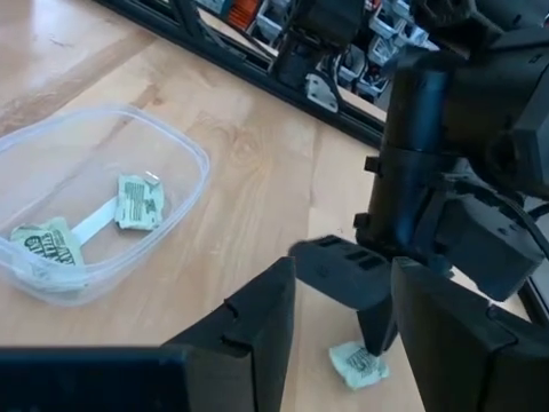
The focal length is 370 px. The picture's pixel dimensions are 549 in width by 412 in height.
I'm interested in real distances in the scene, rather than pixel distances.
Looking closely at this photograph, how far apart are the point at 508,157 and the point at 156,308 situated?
20.8 centimetres

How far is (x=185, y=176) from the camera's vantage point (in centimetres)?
32.5

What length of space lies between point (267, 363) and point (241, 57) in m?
0.498

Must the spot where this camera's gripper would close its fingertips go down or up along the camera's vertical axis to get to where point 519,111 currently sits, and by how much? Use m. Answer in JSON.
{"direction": "up", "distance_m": 0.061}

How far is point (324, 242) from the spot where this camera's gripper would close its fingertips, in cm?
9.7

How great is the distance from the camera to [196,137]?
1.214 feet

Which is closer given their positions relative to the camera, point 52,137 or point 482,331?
point 482,331

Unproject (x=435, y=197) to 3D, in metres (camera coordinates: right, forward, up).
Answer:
(0.096, 0.215, 0.005)

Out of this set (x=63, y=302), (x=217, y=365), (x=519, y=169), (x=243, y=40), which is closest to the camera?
(x=217, y=365)

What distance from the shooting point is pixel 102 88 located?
14.15 inches

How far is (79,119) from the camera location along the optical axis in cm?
31.6

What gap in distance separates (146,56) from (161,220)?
25.2cm

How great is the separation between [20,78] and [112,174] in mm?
123

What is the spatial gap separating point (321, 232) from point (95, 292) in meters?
0.199

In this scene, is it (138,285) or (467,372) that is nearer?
(467,372)

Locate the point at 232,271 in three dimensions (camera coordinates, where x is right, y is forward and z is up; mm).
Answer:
(-30, 274, -48)

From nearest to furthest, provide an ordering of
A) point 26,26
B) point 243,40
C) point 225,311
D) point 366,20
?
point 225,311 → point 26,26 → point 243,40 → point 366,20

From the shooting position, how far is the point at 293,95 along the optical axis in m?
0.516

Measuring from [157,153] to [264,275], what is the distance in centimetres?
26.4

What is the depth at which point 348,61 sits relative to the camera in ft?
6.484

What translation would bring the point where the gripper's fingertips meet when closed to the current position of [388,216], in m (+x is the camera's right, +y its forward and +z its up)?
(0.052, 0.121, 0.012)

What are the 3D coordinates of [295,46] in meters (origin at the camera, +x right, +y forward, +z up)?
(0.029, 0.491, 0.211)

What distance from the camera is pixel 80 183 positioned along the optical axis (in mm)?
271

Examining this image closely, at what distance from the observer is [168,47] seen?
0.478 m

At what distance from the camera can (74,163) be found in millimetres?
281

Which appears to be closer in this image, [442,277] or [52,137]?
[442,277]

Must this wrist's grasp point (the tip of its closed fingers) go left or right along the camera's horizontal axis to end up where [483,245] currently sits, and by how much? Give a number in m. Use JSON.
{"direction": "right", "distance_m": 0.096}
